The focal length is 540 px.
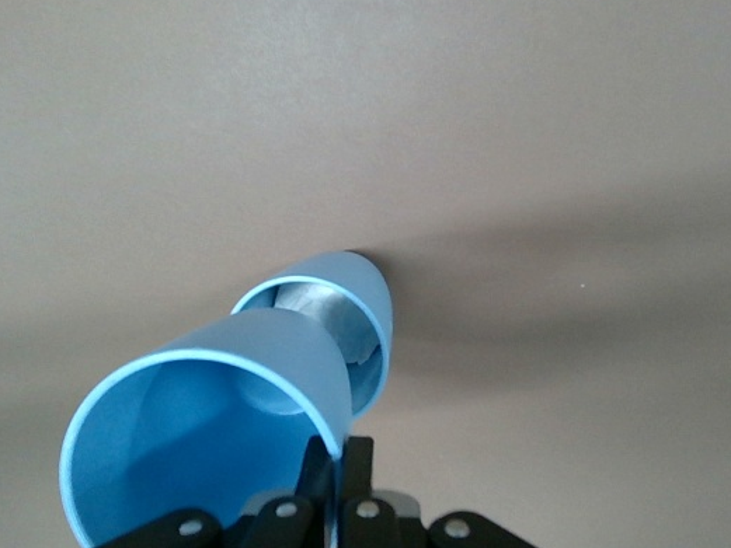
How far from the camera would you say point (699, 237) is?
1.020 feet

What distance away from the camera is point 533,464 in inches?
14.45

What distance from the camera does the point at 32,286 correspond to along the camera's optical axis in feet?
1.27

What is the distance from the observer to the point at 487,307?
0.34 m

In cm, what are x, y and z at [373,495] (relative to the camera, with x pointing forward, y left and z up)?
(12.7, -0.2, -5.2)

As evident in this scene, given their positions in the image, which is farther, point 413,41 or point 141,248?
point 141,248

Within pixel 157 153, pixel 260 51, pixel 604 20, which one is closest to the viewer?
pixel 604 20

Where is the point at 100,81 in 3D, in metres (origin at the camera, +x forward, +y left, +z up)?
(0.341, 0.166, 0.120)

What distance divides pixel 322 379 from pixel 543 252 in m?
0.21

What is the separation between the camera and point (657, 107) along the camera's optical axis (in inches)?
11.66

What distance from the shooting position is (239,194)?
0.35 meters

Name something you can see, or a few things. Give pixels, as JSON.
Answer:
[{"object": "standing cup", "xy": [355, 303]}]

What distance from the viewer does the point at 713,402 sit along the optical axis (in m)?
0.34

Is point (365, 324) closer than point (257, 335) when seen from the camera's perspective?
No

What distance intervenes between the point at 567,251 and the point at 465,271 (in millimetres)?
63

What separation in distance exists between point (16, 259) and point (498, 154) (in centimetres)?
33.7

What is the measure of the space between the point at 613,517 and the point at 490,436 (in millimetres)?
105

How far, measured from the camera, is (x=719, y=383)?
1.088 feet
